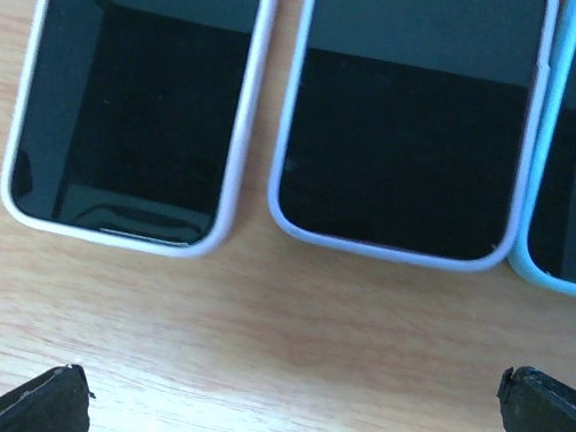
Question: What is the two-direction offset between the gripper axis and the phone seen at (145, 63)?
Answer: 0.047 meters to the left; 0.059 meters up

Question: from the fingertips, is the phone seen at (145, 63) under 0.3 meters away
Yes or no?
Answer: yes

